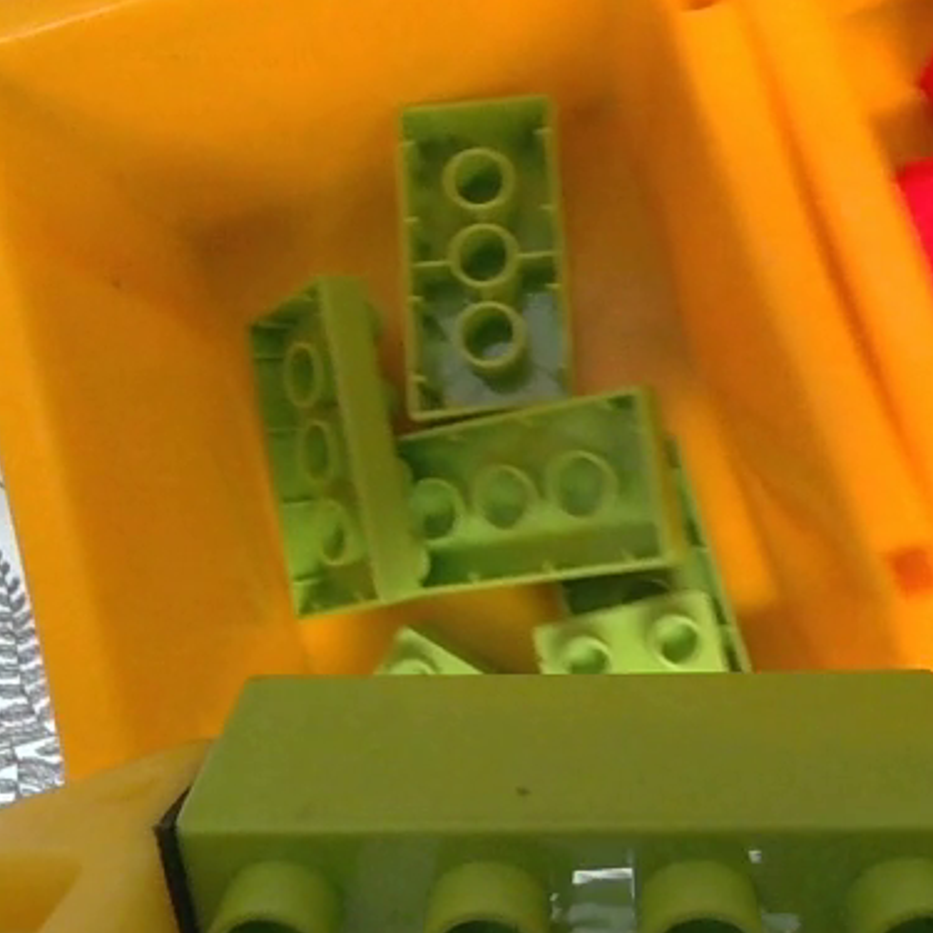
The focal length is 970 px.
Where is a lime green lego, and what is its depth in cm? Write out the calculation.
Pixel: (481, 212)
Edge pixels: (476, 102), (491, 408)
Apparent size = √((491 − 476)² + (408 − 102)²) = 306 px
Physical size ≈ 6.2 cm
Distance from the camera = focal length × physical size ÷ apparent size = 970 × 6.2 ÷ 306 = 19.7 cm
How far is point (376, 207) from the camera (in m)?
0.214
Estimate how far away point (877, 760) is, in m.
0.077
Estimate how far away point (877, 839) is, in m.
0.071
